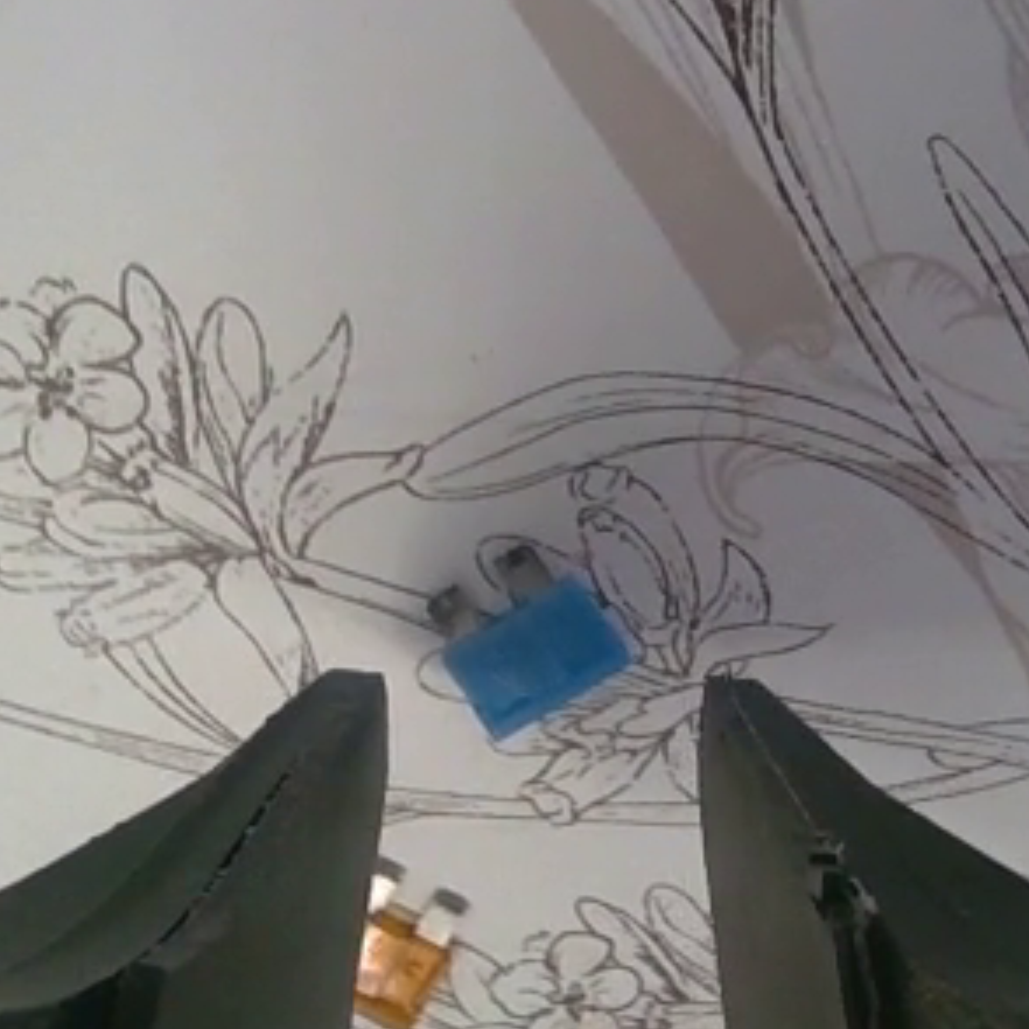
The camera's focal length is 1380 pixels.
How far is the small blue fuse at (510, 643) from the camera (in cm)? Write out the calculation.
True size ≈ 1.8 cm
Edge pixels: (456, 677), (590, 595)
Size in pixels = √((590 - 456)² + (677 - 595)²) = 157 px
Distance = focal length · true size / size in pixels = 1380 · 1.8 / 157 = 15.8 cm
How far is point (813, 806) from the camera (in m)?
0.10
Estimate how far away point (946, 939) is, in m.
0.08
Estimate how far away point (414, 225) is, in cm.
14.4
